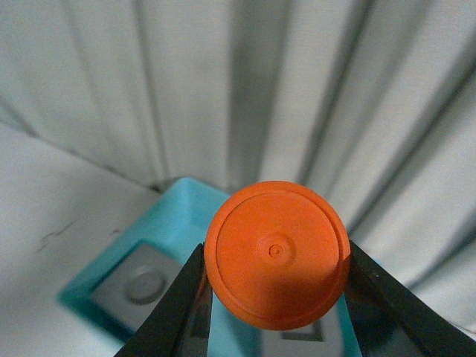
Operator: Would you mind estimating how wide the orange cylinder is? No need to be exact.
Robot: 0.04 metres
